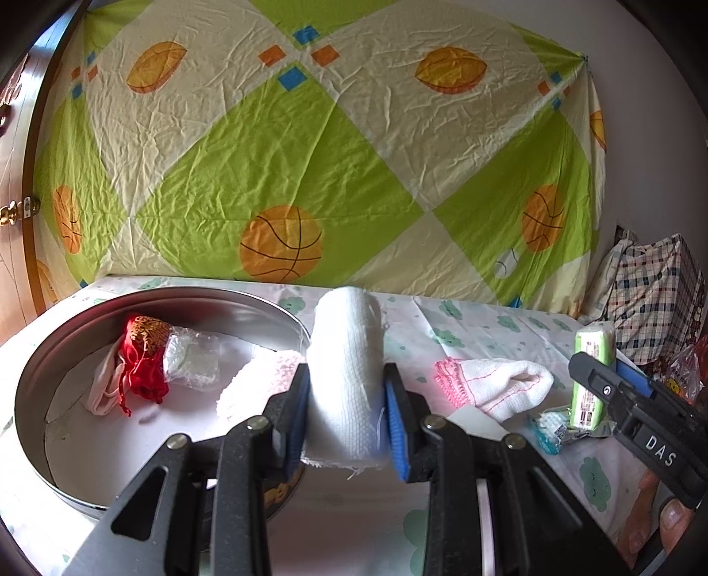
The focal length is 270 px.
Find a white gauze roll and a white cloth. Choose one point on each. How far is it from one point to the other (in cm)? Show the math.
White gauze roll: at (348, 433), depth ≈ 8.9 cm
White cloth: at (502, 387), depth ≈ 21.2 cm
Difference in the image plane ≈ 14.8 cm
Depth difference = 21.2 - 8.9 = 12.3 cm
Distance = √(difference in the image plane² + depth difference²) = √(14.8² + 12.3²) = 19.2 cm
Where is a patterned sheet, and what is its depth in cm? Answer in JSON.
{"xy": [367, 520], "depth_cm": 13.1}
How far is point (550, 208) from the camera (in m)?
0.447
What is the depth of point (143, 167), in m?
0.345
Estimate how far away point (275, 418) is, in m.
0.081
